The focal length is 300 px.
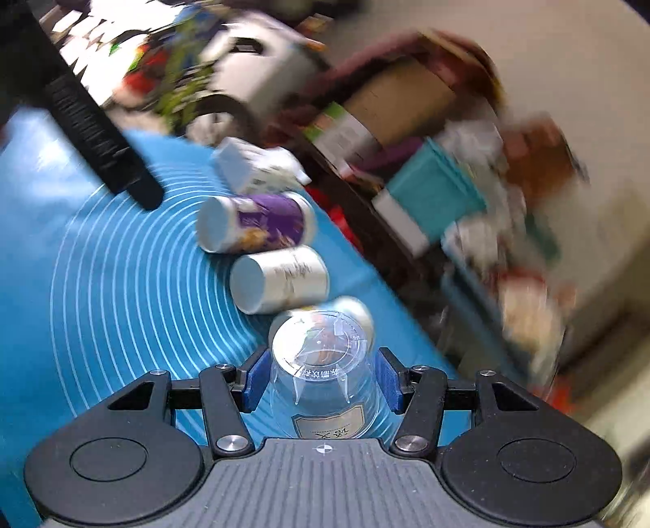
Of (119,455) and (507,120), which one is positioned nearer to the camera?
(119,455)

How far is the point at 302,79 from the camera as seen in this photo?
120.7 centimetres

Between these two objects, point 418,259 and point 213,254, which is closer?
point 213,254

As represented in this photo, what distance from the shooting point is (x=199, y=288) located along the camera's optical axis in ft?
0.805

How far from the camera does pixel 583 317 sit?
7.830 feet

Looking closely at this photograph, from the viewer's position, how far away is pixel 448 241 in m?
0.962

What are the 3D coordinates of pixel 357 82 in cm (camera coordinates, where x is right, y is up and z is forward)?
(13.9, 87.6, 109.6)

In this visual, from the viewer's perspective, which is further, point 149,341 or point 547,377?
point 547,377

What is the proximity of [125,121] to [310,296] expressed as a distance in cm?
141.1

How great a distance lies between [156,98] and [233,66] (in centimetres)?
52.4

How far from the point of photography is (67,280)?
0.483 feet

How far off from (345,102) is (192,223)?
113.5 centimetres

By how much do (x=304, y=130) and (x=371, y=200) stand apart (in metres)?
0.438

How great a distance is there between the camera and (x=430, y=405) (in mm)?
73

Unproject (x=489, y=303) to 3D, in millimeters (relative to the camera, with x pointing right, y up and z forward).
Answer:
(541, -61, 895)

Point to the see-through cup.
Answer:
(322, 373)

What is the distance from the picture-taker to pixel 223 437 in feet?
0.193

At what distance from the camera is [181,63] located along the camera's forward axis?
77.8 cm
